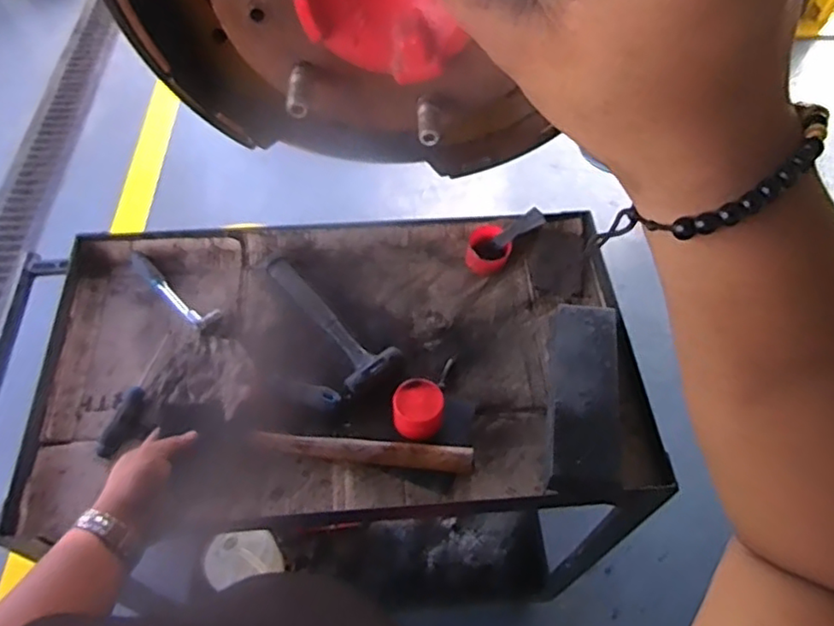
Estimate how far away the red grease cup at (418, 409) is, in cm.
82.7
